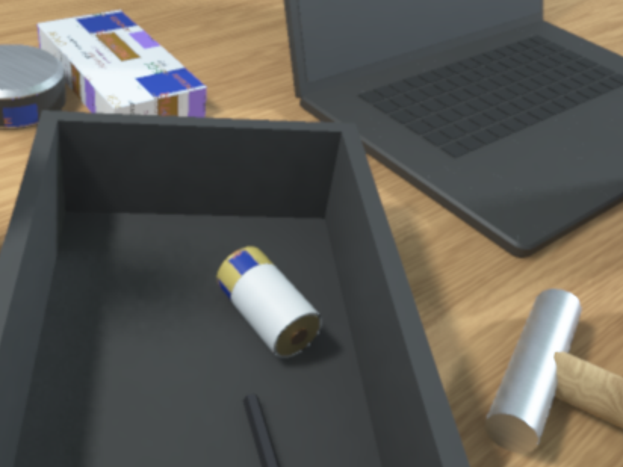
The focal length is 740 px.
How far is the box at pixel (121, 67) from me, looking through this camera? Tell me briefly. 59.3 cm.
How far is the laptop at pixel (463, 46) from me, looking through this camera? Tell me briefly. 75.2 cm.
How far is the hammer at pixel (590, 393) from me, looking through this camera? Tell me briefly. 40.8 cm.
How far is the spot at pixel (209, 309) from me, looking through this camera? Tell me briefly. 43.6 cm.
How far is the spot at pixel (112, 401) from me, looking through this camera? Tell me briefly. 37.6 cm.
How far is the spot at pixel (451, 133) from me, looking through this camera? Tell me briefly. 61.3 cm.
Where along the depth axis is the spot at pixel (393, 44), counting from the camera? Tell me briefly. Roughly 69.0 cm from the viewpoint.
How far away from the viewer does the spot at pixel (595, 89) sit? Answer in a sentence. It's about 71.0 cm away.
